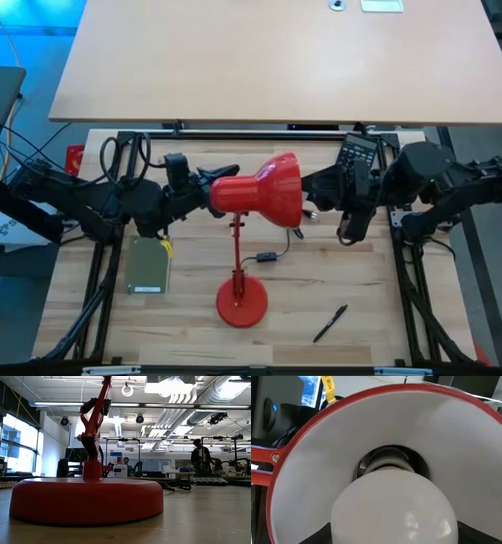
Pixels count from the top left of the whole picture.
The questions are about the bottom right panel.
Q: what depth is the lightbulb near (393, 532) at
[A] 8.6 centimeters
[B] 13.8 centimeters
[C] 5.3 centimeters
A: [A]
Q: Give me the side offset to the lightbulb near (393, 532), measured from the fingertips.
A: 0.4 centimeters to the left
